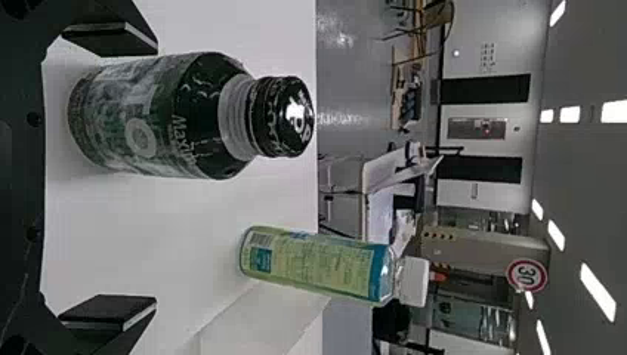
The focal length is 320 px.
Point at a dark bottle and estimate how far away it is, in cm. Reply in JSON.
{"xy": [156, 117], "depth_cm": 14.6}
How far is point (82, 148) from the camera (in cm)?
18.1
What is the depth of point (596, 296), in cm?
423.5
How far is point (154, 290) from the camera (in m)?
0.24
